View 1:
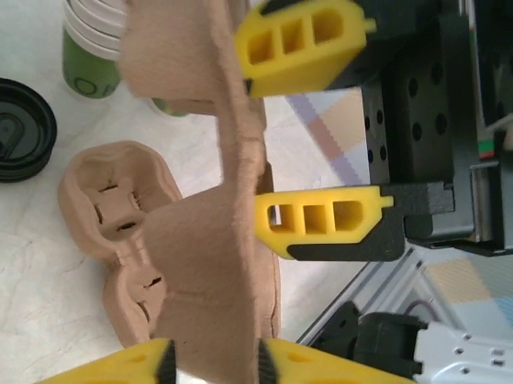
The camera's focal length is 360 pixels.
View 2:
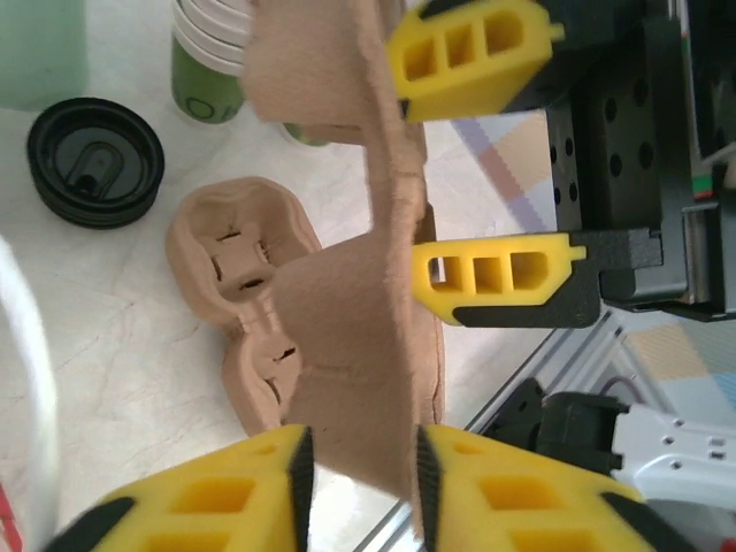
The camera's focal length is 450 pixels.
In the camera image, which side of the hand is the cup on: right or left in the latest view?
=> left
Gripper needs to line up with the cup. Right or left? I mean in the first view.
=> left
